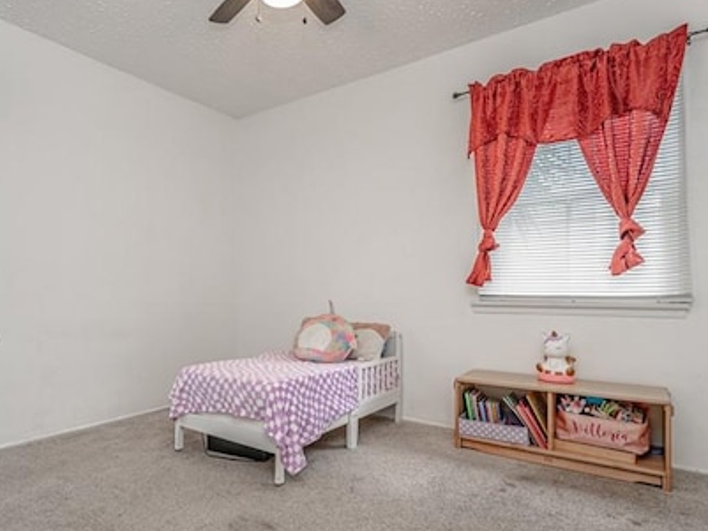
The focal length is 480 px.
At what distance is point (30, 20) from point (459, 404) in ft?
11.1

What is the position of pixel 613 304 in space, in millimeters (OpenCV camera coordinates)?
(1360, 225, 2858)

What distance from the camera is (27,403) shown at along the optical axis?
101 inches

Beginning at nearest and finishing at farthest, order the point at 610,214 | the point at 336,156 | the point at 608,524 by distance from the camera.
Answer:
the point at 608,524 → the point at 610,214 → the point at 336,156

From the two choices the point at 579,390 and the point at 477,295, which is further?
the point at 477,295

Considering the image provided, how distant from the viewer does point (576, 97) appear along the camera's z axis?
2906 mm

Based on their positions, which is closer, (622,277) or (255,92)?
(622,277)

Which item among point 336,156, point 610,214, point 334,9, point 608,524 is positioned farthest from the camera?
point 336,156

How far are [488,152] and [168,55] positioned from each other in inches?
86.0

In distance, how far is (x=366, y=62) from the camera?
3.50m

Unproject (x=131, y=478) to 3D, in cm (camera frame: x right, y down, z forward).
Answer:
(-107, 103, 209)

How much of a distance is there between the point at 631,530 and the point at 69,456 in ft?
8.57

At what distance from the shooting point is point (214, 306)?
4022mm

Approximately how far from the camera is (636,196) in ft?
8.98

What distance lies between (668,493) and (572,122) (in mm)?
1891

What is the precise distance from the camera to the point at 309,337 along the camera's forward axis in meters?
3.07

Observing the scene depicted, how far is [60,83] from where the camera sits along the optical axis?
292cm

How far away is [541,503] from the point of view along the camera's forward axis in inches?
84.7

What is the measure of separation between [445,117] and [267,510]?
2699mm

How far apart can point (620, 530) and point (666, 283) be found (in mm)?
1358

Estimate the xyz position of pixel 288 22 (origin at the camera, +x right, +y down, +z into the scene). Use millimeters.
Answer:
(-419, -1448, 2926)

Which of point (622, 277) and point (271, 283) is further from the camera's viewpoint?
point (271, 283)

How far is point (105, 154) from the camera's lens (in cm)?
316
